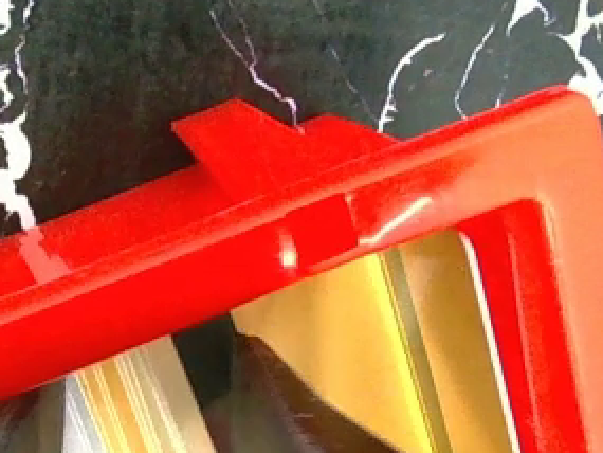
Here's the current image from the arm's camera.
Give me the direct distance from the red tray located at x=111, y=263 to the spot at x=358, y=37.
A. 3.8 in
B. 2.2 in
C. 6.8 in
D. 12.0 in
A
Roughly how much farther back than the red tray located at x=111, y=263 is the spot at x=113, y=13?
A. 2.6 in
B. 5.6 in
A
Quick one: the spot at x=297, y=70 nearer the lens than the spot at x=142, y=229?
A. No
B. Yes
A
